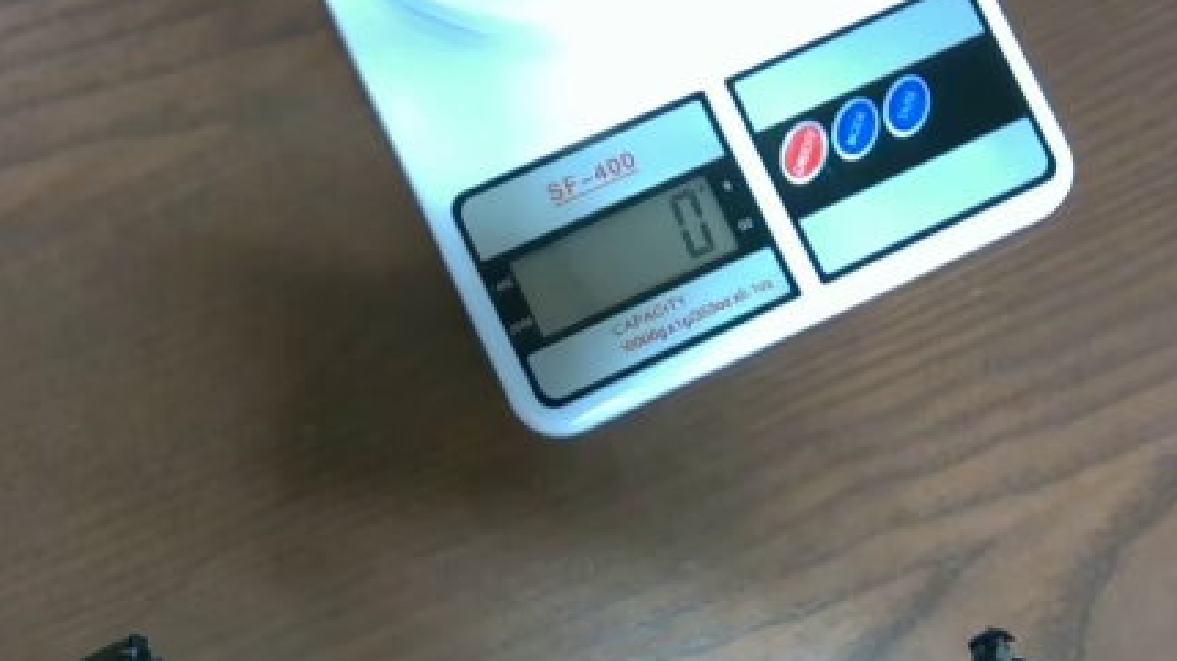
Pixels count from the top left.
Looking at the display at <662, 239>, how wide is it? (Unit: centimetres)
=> 2.0 centimetres
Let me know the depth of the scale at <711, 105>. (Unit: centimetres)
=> 21.6 centimetres
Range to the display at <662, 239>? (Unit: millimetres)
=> 212 millimetres
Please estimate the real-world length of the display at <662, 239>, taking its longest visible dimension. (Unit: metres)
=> 0.051 metres
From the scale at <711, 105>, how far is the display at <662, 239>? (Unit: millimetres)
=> 36 millimetres
